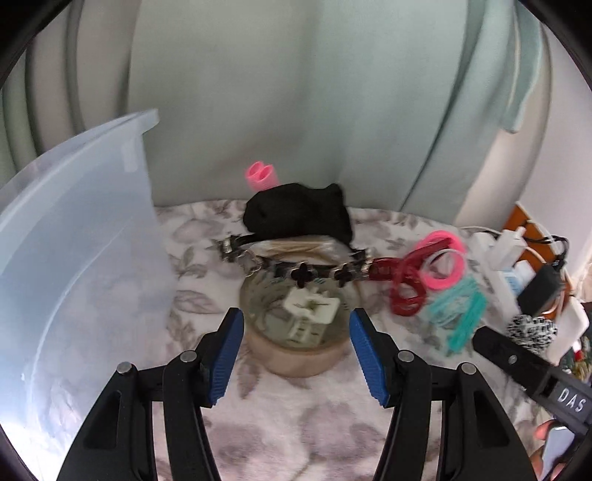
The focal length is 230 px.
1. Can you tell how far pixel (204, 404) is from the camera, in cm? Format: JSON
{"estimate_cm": 6.0}
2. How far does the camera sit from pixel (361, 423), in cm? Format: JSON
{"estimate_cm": 12.7}
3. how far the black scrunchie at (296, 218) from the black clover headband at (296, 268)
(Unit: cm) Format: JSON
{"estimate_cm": 5.7}
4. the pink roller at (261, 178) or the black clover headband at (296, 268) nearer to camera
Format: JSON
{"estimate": "black clover headband"}
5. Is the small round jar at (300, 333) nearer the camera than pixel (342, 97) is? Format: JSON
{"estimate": true}
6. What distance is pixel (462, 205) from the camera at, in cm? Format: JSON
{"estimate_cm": 31.1}
